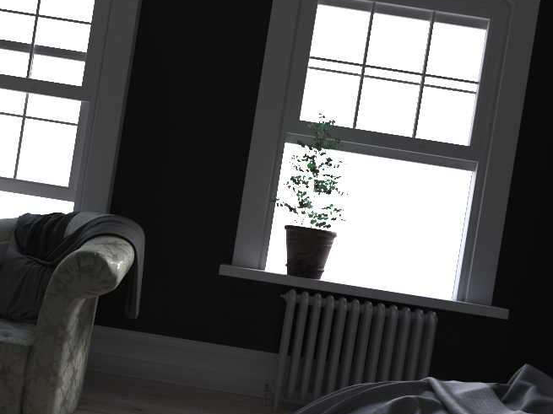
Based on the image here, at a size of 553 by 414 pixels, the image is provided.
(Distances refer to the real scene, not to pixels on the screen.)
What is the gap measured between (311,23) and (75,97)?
1747 mm

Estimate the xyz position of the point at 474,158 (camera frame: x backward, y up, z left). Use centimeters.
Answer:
(-536, 34, -139)

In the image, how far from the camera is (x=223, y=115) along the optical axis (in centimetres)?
542

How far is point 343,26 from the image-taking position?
539cm

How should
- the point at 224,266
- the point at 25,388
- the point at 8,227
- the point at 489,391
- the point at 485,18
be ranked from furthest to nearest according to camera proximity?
the point at 485,18, the point at 224,266, the point at 8,227, the point at 25,388, the point at 489,391

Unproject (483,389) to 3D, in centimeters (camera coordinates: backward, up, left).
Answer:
(-263, -64, -72)

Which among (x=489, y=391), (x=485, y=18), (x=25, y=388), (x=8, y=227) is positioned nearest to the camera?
(x=489, y=391)

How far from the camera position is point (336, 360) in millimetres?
4992

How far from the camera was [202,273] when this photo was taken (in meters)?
5.37

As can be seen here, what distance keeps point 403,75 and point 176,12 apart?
5.53ft

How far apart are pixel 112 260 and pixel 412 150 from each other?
2.49m

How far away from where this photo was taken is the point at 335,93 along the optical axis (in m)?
5.37

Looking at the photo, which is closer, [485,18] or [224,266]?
[224,266]

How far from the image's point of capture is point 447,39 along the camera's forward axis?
17.8 ft

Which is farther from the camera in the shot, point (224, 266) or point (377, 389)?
point (224, 266)

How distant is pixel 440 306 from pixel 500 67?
1.74 meters

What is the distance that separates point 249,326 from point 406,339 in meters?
1.12

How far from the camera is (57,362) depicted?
12.0 feet

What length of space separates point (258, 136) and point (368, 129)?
2.56ft

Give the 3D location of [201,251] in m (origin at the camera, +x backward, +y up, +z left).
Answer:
(-5.38, -0.32, 0.54)

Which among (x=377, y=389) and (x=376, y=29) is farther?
(x=376, y=29)

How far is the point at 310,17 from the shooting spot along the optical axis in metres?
5.36

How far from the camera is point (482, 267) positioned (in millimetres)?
5299
